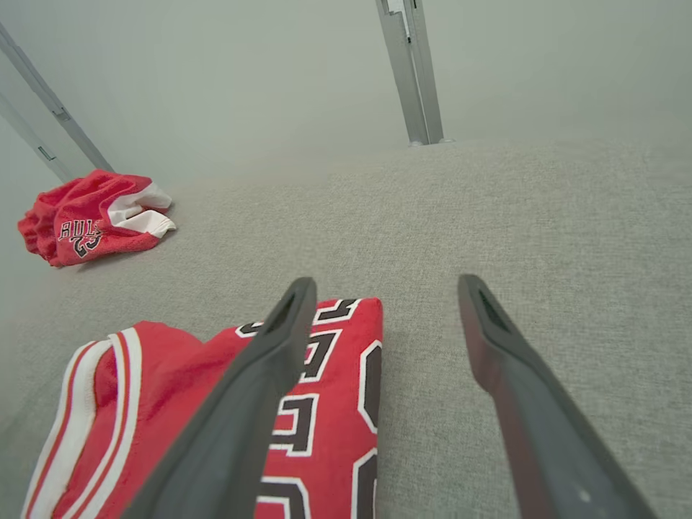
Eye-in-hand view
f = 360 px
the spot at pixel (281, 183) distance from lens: 456 millimeters.
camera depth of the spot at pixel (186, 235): 421 millimeters.
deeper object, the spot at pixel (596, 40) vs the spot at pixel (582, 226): The spot at pixel (596, 40).
